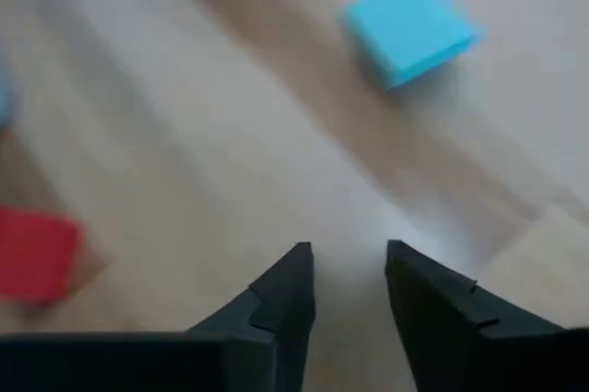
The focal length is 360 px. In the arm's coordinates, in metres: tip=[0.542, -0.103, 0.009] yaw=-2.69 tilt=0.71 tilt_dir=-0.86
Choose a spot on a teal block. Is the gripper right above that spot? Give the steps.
Teal block: pixel (410, 38)
Spot straight below the gripper: (354, 261)
Offset right in the picture: about 0.022 m
Offset up in the picture: about 0.065 m
Picture right, in the arm's axes = (cos(yaw), sin(yaw)) = (cos(-2.69), sin(-2.69)) = (-0.900, -0.436)
Picture up, in the arm's axes = (-sin(yaw), cos(yaw)) = (0.436, -0.900)
Move = offset right * picture right + offset up * picture up = 0.022 * (-0.900, -0.436) + 0.065 * (0.436, -0.900) = (0.009, -0.068) m
Goal = tip + move = (0.542, -0.103) + (0.009, -0.068) = (0.551, -0.171) m
Length of the move = sqrt(0.009^2 + (-0.068)^2) = 0.069 m
Lined up (within 0.02 m)? 0.069 >= 0.02, so no
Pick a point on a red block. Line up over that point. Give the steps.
Red block: pixel (19, 253)
Spot straight below the gripper: (354, 261)
Offset right in the picture: about -0.115 m
Offset up in the picture: about 0.002 m
Picture right, in the arm's axes = (cos(yaw), sin(yaw)) = (cos(-2.69), sin(-2.69)) = (-0.900, -0.436)
Picture up, in the arm's axes = (-sin(yaw), cos(yaw)) = (0.436, -0.900)
Move = offset right * picture right + offset up * picture up = -0.115 * (-0.900, -0.436) + 0.002 * (0.436, -0.900) = (0.104, 0.048) m
Goal = tip + move = (0.542, -0.103) + (0.104, 0.048) = (0.646, -0.055) m
Length of the move = sqrt(0.104^2 + 0.048^2) = 0.115 m
Lined up before moving (within 0.02 m)? 0.115 >= 0.02, so no
